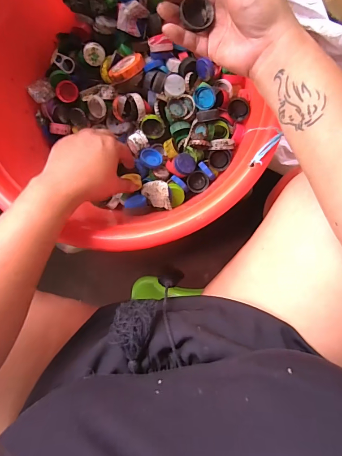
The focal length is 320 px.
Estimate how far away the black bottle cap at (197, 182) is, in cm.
45.5
